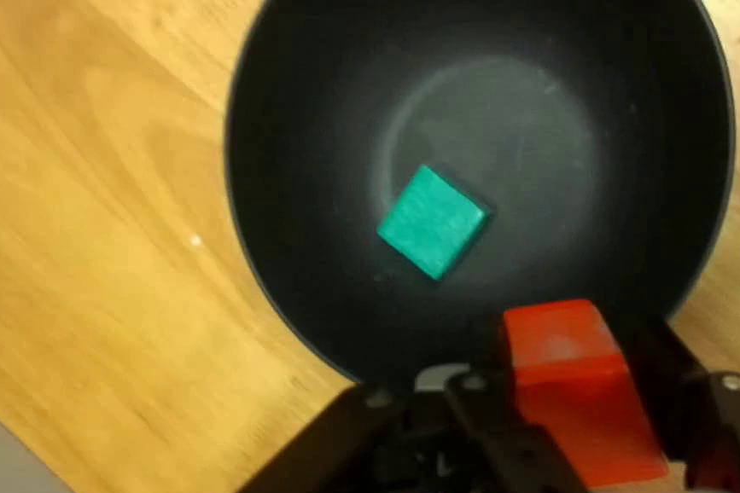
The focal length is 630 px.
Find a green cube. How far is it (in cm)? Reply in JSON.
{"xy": [434, 220], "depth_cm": 26.4}
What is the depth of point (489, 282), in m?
0.278
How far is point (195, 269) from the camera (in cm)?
32.3
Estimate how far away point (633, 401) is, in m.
0.136
